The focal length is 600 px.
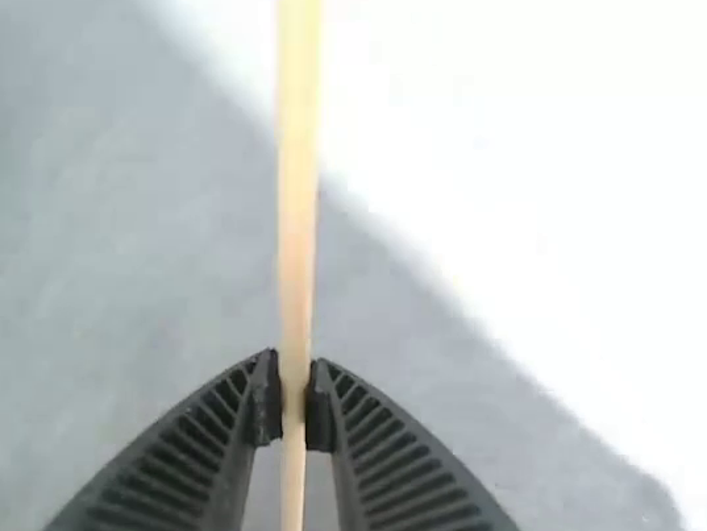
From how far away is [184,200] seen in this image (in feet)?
1.392

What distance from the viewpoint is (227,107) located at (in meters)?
0.489

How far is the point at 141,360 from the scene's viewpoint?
34.9 centimetres

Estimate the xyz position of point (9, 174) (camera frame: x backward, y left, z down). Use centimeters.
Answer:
(-36.0, 21.2, -5.6)

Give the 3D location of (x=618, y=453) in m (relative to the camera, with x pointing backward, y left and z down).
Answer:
(-0.569, -0.244, 0.174)

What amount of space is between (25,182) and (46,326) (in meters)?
0.098

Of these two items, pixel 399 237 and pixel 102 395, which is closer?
pixel 102 395

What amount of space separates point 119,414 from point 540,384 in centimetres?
37.9

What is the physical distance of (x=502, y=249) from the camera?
498 mm

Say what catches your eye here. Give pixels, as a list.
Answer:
- wooden chopstick (298, 158)

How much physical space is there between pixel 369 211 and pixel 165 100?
0.190 meters

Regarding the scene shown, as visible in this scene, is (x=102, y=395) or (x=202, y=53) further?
(x=202, y=53)

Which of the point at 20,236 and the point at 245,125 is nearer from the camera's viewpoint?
the point at 20,236

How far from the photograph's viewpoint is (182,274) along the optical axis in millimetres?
394

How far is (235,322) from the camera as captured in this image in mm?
400

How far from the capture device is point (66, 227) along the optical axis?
36.2 centimetres

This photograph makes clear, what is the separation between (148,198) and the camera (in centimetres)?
40.7

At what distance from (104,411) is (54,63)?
0.831ft
